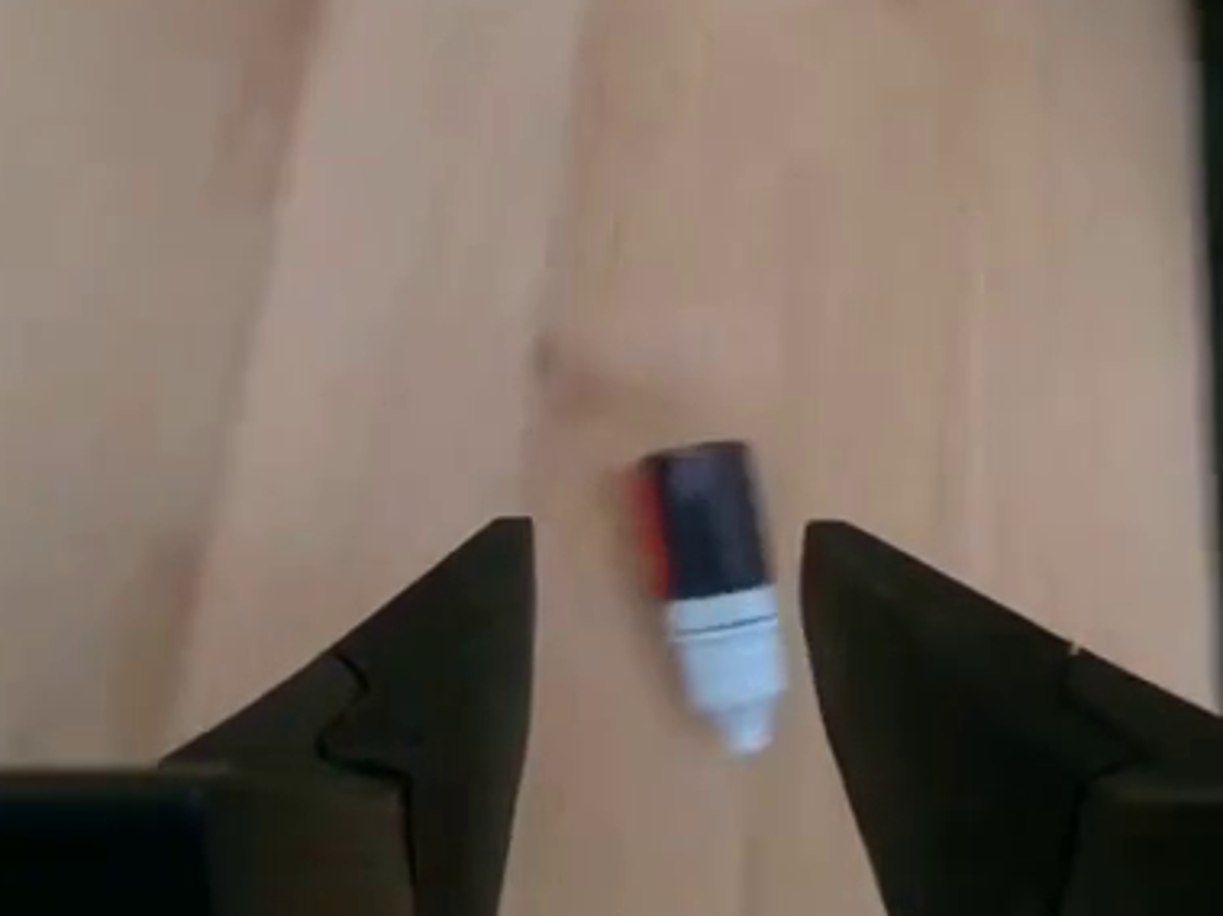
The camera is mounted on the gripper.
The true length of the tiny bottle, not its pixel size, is 5.1 centimeters.
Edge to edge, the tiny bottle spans 1.8 centimeters.
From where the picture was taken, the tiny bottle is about 16.6 centimeters away.
